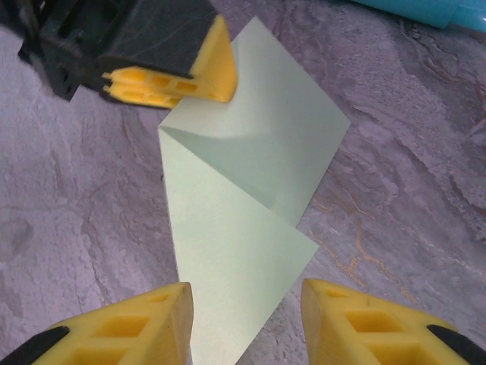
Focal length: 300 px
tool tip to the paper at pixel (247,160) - 9.0 cm
